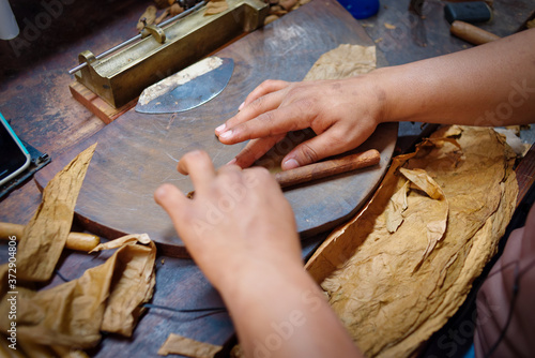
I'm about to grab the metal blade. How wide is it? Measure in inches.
I'd put it at 1.6 inches.
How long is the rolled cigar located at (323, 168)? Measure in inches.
It's 7.1 inches long.
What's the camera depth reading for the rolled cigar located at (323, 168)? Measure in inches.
I'd say 18.6 inches.
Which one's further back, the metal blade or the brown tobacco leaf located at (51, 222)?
I think the metal blade.
